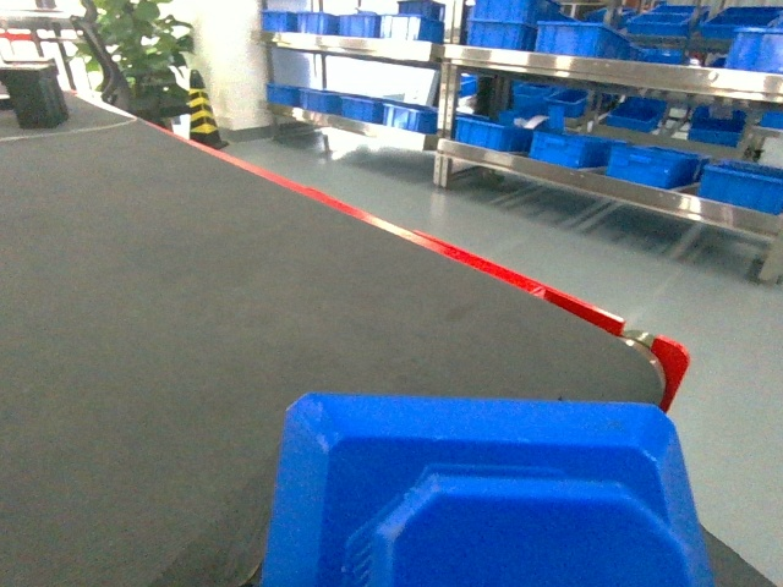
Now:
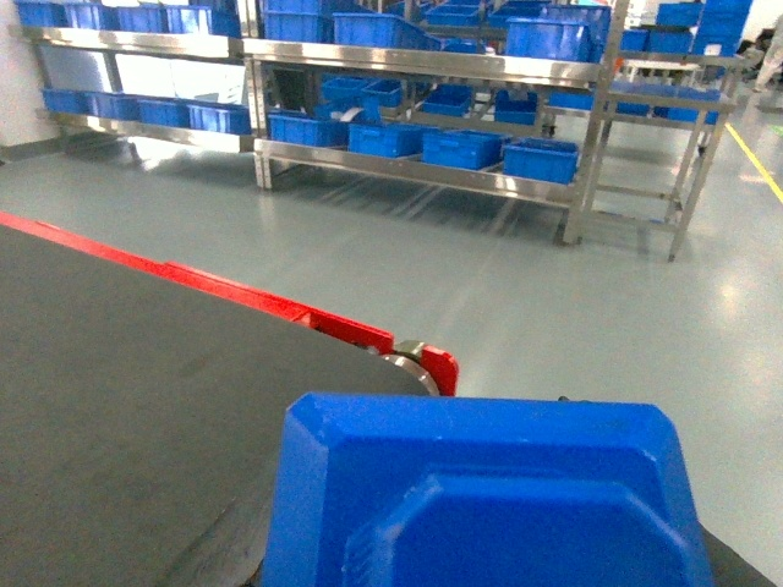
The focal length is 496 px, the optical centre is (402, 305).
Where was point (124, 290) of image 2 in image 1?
[387, 248]
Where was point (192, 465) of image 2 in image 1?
[471, 385]
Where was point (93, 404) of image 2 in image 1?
[385, 327]
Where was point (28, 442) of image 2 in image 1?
[346, 344]
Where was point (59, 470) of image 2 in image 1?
[373, 367]
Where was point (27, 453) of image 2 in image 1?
[348, 351]
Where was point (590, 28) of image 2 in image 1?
out of view
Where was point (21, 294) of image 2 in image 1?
[311, 240]
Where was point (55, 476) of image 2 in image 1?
[371, 371]
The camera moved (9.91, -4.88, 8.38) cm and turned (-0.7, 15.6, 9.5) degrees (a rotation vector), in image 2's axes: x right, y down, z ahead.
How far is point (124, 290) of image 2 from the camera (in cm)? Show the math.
Same point in image 1: (387, 248)
Lens distortion: small
Corrected for the turn = (387, 248) rotated by (0.7, -15.6, -9.5) degrees = (237, 254)
Disparity in x = 237 - 124 = 113 px
Pixels from centre = 237 - 402 = -165 px
Depth = (focal length · move right - pixels from centre · move ahead) / disparity = (496 · 9.91 - (-165) · 8.38) / 113 = (4915.36 - (-1382.7)) / 113 = 6298.06 / 113 = 55.7 cm
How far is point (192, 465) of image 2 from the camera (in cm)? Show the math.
Same point in image 1: (471, 385)
Lens distortion: small
Corrected for the turn = (471, 385) rotated by (0.7, -15.6, -9.5) degrees = (347, 377)
Disparity in x = 347 - 192 = 155 px
Pixels from centre = 347 - 402 = -55 px
Depth = (focal length · move right - pixels from centre · move ahead) / disparity = (496 · 9.91 - (-55) · 8.38) / 155 = (4915.36 - (-460.9)) / 155 = 5376.26 / 155 = 34.7 cm
